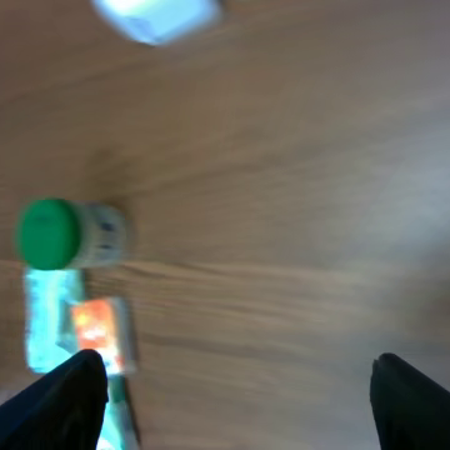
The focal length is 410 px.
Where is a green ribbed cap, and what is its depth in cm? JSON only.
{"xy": [49, 226], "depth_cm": 35.6}
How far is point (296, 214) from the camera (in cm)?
34.3
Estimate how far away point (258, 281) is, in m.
0.356
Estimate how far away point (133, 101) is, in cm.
42.9
